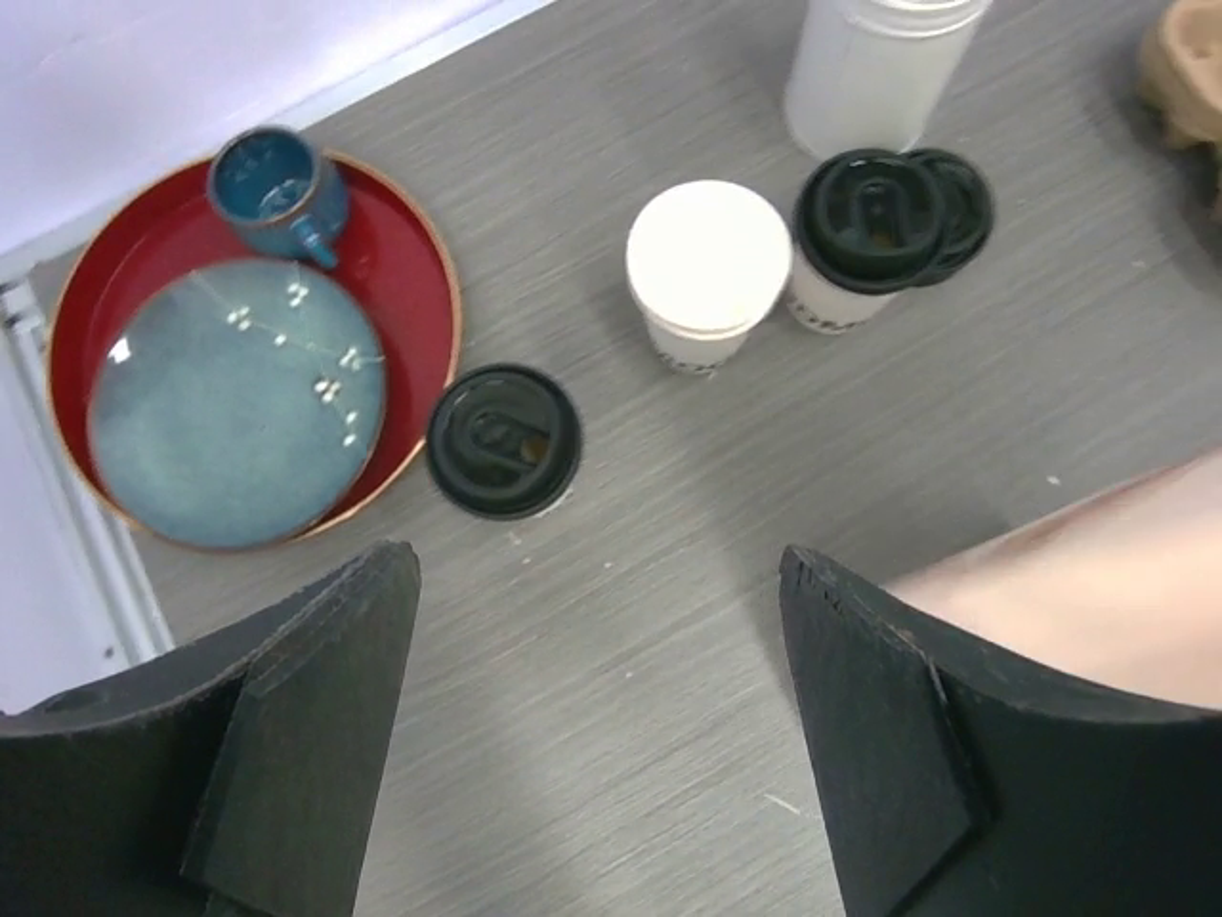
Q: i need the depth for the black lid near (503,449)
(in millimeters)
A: The depth is 403 mm.
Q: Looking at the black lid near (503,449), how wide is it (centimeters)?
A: roughly 8.3 cm
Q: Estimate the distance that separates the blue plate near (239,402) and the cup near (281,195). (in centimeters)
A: I get 15.2 cm.
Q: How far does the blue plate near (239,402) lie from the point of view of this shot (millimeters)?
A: It's roughly 531 mm from the lens.
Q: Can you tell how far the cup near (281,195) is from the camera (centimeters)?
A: I'd estimate 53.8 cm.
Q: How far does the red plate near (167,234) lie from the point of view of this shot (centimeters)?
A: Approximately 56.7 cm.
